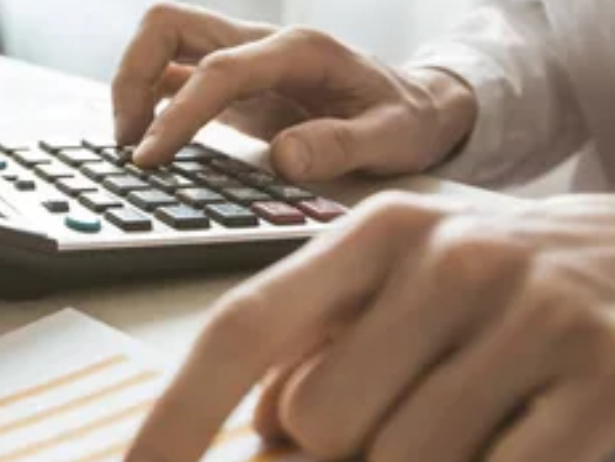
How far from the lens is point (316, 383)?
320mm

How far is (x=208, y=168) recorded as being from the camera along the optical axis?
1.88 feet

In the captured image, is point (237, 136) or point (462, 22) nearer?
point (237, 136)

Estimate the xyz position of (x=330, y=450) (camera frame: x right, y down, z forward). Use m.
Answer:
(0.01, 0.06, 0.32)

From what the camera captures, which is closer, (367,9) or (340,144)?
(340,144)

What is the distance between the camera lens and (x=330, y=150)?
0.60 m

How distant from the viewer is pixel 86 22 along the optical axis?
1517 millimetres

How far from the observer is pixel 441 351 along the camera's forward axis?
1.06ft

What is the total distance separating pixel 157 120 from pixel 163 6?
0.12m

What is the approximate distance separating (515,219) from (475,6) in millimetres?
606

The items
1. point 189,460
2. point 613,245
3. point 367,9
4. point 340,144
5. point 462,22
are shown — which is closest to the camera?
point 189,460

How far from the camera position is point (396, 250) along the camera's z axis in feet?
1.09

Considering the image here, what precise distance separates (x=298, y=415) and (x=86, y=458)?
58 mm

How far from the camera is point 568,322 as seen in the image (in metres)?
0.32

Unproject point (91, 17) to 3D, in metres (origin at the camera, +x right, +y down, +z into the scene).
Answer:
(-0.27, -0.26, 1.51)

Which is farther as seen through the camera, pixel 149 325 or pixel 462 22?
pixel 462 22

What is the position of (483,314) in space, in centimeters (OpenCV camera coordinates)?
(4, 2, 32)

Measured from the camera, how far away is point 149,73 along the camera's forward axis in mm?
647

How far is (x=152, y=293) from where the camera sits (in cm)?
46

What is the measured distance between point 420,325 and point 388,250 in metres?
0.02

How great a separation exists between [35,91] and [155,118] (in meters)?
0.31

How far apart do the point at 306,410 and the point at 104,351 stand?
0.10 m

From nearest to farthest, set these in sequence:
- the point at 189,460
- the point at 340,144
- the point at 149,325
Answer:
the point at 189,460
the point at 149,325
the point at 340,144
